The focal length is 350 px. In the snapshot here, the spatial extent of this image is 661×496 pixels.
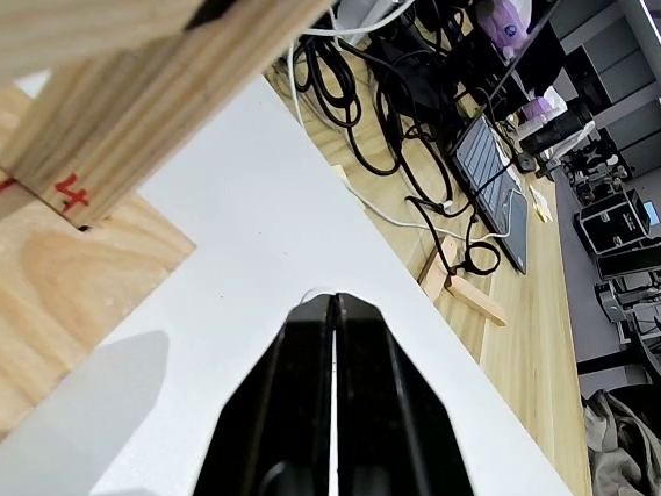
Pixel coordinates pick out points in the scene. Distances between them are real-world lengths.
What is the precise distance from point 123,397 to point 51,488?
0.035 metres

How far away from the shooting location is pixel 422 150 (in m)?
0.509

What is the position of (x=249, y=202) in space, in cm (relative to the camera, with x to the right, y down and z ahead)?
(-5.2, -2.9, 23.2)

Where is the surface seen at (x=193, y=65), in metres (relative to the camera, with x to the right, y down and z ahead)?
(-0.041, -0.054, 0.112)

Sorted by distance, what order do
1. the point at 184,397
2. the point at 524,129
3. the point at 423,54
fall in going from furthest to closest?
the point at 524,129 > the point at 423,54 > the point at 184,397

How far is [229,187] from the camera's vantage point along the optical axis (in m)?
0.225

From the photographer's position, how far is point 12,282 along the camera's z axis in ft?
0.436

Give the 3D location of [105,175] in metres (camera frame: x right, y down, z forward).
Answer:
(-0.087, -0.027, 0.141)

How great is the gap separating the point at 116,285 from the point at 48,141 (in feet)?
0.199

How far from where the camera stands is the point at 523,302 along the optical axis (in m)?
0.552

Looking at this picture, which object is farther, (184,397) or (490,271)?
(490,271)

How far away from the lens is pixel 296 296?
0.225 metres

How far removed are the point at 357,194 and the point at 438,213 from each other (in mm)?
168

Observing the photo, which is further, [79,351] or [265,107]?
[265,107]

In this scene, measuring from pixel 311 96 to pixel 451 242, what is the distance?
0.229m

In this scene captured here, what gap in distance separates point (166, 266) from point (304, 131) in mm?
180

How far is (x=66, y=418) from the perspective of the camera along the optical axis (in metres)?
0.125

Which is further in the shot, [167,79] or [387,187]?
[387,187]

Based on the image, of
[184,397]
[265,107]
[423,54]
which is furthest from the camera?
[423,54]

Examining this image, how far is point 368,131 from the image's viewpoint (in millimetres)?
415

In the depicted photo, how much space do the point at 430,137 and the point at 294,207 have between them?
1.170ft

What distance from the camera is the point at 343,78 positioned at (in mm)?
347

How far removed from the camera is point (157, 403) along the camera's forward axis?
14.7cm
